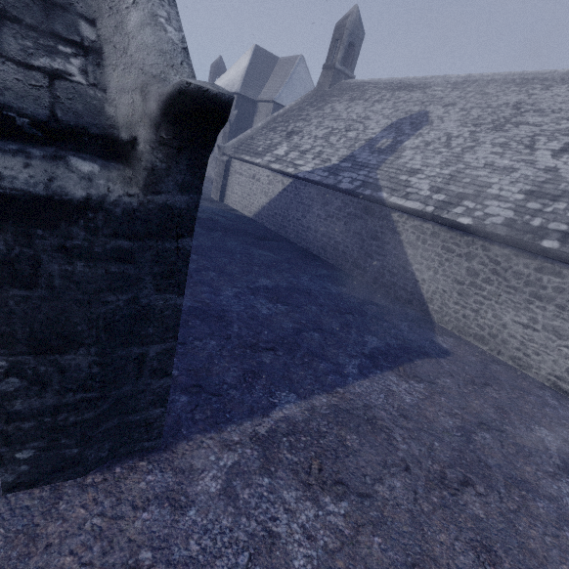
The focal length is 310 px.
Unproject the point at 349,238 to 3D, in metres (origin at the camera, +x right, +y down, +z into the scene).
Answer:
(2.50, -1.76, 12.11)

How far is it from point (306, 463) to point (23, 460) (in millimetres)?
2655

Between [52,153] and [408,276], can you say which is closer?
[52,153]

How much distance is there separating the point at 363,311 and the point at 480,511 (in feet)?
17.8

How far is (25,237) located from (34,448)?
1.74m

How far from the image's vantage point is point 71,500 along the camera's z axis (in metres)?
2.57

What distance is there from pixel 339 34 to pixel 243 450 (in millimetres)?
24529

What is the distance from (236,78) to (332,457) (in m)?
31.9

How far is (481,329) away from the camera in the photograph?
8.47 metres

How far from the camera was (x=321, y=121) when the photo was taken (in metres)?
17.5

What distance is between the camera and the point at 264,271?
9.58 metres

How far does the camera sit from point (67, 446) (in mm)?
2560

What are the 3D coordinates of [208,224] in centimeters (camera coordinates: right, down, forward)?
(-324, -255, 1344)

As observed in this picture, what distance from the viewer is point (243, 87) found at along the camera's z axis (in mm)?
27056

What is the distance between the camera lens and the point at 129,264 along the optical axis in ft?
7.31

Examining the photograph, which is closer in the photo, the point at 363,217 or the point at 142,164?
the point at 142,164

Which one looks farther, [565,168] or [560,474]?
[565,168]

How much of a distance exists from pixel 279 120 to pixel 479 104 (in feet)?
37.4

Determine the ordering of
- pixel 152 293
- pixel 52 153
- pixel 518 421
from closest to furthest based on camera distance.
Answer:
pixel 52 153
pixel 152 293
pixel 518 421

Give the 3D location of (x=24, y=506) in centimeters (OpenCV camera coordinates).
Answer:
(-208, 179, 244)

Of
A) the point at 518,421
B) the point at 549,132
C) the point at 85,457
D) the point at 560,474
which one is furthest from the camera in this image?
the point at 549,132

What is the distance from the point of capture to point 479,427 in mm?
5071

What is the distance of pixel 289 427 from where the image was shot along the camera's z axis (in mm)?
3969
